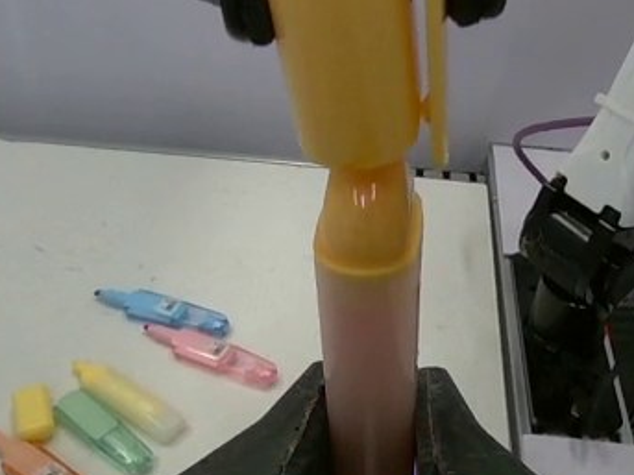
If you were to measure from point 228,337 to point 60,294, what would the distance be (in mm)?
149

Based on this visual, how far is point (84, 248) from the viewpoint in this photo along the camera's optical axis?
673mm

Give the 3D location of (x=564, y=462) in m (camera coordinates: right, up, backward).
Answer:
(0.180, -0.164, -0.499)

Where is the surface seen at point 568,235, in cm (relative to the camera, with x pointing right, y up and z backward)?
(17.6, 0.2, -49.5)

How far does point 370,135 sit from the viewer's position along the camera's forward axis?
0.083 metres

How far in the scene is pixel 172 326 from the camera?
1.947 feet

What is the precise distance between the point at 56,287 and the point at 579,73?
55.1cm

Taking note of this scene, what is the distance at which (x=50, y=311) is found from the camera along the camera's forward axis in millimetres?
611

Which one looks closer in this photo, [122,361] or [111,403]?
[111,403]

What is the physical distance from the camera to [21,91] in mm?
834

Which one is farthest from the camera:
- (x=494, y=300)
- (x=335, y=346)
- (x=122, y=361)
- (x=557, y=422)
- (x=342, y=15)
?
(x=494, y=300)

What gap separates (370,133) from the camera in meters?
0.083

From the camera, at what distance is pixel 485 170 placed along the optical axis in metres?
0.833

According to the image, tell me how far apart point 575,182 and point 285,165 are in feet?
1.197

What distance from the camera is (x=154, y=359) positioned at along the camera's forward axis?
57.2 centimetres

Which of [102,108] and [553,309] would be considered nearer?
[553,309]

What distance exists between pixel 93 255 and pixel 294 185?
0.684 feet

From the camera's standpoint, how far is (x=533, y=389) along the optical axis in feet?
1.795

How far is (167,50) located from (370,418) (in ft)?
2.392

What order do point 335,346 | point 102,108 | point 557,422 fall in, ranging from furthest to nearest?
1. point 102,108
2. point 557,422
3. point 335,346

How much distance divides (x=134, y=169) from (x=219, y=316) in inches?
9.73

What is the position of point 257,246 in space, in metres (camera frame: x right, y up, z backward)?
(-0.053, -0.010, -0.681)

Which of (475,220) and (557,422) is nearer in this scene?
(557,422)
